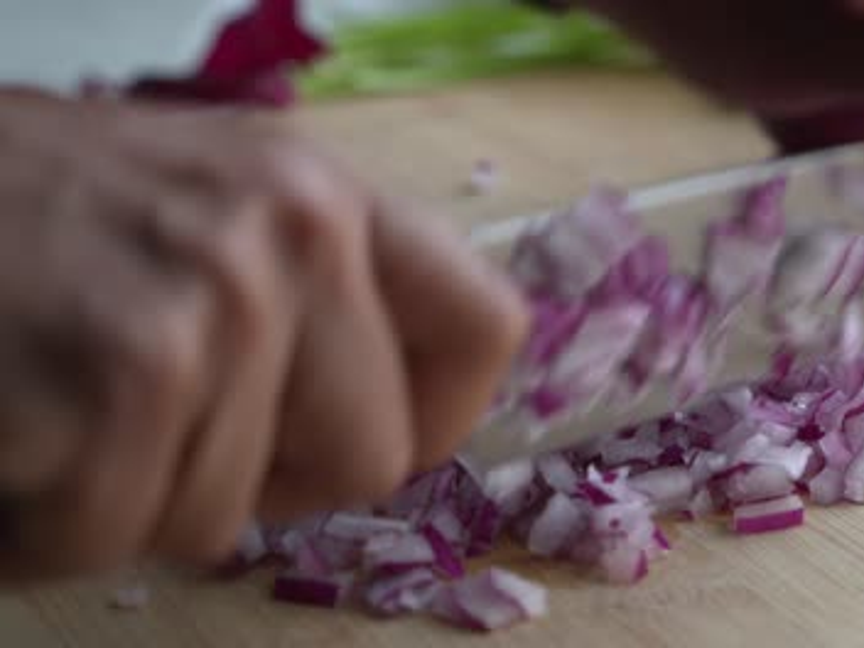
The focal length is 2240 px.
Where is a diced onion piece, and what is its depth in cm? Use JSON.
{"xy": [492, 600], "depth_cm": 47.1}
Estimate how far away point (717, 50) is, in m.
0.613
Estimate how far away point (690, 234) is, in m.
0.451
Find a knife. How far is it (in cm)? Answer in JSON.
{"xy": [803, 219], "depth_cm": 46.9}
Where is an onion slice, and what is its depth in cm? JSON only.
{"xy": [769, 516], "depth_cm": 50.2}
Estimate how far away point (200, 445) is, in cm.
36.7
